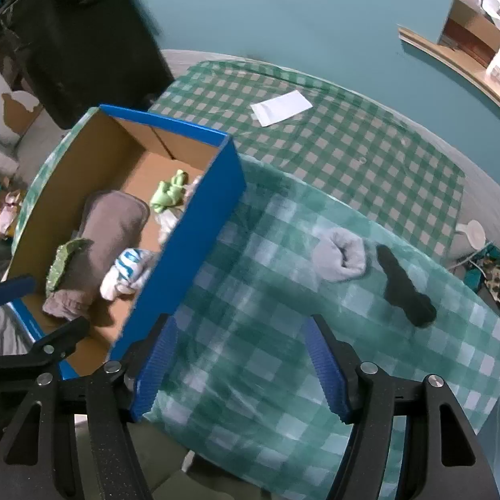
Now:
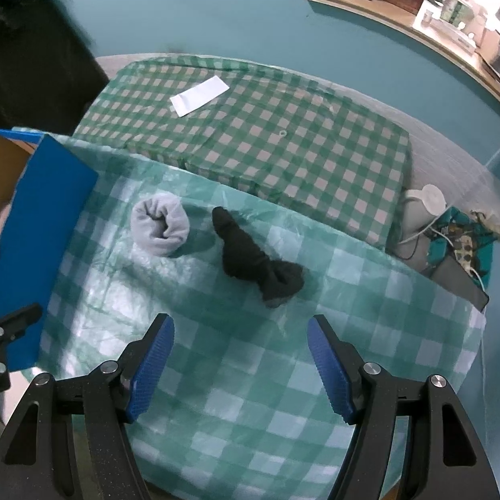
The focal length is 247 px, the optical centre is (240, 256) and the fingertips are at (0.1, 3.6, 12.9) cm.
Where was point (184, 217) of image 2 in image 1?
[363, 251]
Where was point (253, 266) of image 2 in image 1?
[408, 297]
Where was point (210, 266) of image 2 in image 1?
[367, 292]
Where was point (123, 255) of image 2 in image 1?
[283, 275]
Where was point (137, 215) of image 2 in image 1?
[330, 244]
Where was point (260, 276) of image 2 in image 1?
[410, 304]
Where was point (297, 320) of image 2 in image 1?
[420, 338]
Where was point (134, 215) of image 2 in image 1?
[327, 243]
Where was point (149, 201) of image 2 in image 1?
[336, 233]
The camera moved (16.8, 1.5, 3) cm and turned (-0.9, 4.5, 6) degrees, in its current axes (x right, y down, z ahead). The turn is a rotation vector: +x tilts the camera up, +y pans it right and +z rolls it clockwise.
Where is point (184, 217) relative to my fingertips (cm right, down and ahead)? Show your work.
Match in image 1: (363, 251)
Lens distortion: too large to triangulate
Depth by eye ≈ 22.8 cm
Right of the camera ≈ -5.3 cm
Down from the camera ≈ -3.7 cm
From the fingertips = (right, down, depth) - fingertips = (-5.3, -3.7, 22.8) - (0.1, 3.6, 12.9) = (-5.4, -7.3, 9.9) cm
Would closing now pinch that exact spot? no
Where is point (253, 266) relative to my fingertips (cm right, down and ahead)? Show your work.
Match in image 1: (408, 297)
Lens distortion: too large to triangulate
Depth by eye ≈ 21.8 cm
Right of the camera = (x - centre x) · depth / focal length = (253 - 240) · 21.8 / 247 = 1.1 cm
Down from the camera = (y - centre y) · depth / focal length = (266 - 256) · 21.8 / 247 = 0.9 cm
From the fingertips = (right, down, depth) - fingertips = (1.1, 0.9, 21.8) - (0.1, 3.6, 12.9) = (1.0, -2.7, 8.9) cm
Would closing now pinch that exact spot? no
